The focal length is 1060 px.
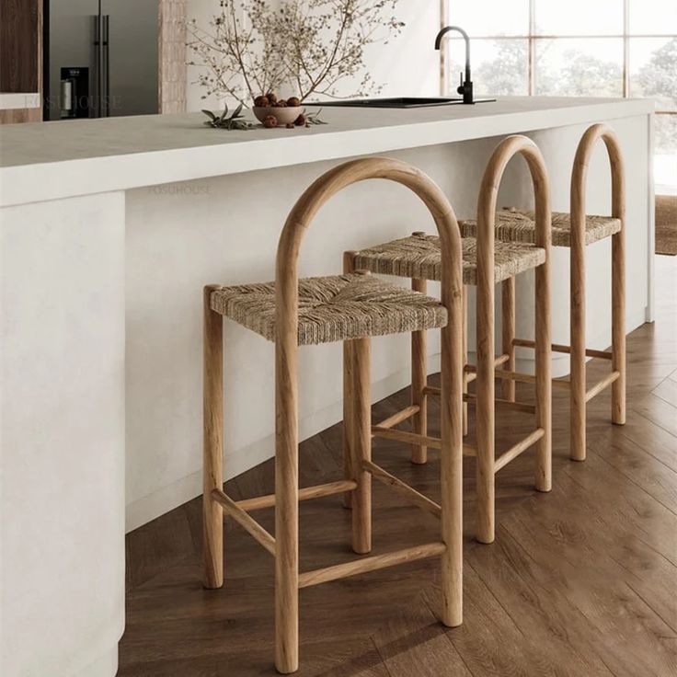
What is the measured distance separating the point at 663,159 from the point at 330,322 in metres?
7.22

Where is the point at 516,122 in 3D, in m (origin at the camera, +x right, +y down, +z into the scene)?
(0.59, -0.72, 3.54)

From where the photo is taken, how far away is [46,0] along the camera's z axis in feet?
17.9

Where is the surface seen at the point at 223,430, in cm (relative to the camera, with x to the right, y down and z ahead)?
(-33, 26, 304)

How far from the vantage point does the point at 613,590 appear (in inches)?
96.6

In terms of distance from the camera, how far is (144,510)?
279 centimetres

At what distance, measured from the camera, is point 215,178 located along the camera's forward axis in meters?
2.82

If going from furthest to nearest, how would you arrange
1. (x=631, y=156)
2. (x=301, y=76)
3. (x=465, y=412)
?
(x=301, y=76), (x=631, y=156), (x=465, y=412)

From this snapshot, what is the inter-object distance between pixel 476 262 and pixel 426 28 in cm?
688

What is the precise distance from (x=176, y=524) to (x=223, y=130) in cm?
103

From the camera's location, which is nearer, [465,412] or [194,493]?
[194,493]

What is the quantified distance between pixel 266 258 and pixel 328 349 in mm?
507

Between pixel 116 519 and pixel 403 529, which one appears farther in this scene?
pixel 403 529

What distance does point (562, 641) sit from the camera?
2229mm

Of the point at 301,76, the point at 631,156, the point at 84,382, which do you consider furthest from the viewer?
the point at 301,76

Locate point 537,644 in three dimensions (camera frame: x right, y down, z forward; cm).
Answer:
(42, 64, 222)

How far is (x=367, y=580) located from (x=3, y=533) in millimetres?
992

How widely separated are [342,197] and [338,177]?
136 cm

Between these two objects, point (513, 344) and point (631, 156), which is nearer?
point (513, 344)

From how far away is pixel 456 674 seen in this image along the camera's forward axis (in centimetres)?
211

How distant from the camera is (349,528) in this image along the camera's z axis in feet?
9.20

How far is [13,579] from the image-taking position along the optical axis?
5.96 ft

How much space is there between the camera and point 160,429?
9.13 ft
